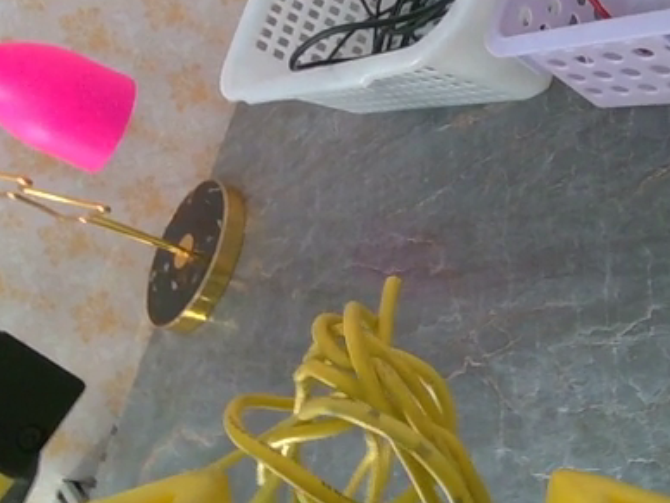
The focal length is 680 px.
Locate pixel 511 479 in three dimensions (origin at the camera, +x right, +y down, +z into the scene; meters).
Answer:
(0.083, 0.107, 0.312)

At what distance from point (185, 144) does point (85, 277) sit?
18.9 centimetres

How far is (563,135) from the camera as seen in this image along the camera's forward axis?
35.8 cm

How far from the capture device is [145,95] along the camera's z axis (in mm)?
782

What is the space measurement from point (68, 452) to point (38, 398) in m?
0.677

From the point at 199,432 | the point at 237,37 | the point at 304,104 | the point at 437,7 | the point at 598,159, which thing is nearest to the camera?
the point at 598,159

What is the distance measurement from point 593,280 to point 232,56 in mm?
313

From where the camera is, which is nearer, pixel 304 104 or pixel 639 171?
pixel 639 171

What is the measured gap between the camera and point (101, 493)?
67.9cm

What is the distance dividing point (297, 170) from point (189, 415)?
230mm

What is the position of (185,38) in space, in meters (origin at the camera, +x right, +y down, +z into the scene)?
(-0.173, -0.248, 0.799)

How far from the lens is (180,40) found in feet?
2.613

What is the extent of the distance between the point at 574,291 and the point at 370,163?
219 mm

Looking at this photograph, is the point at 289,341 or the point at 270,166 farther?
the point at 270,166

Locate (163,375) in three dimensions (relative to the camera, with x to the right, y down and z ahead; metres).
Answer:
(-0.163, 0.119, 0.659)

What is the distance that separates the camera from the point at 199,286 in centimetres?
61.6

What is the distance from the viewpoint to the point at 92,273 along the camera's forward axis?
768 mm

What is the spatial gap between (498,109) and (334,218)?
0.522 feet

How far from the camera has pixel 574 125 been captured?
0.354 meters

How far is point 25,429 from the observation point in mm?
159

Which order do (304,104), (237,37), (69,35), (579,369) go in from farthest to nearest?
(69,35)
(304,104)
(237,37)
(579,369)

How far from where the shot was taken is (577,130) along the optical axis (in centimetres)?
35.2
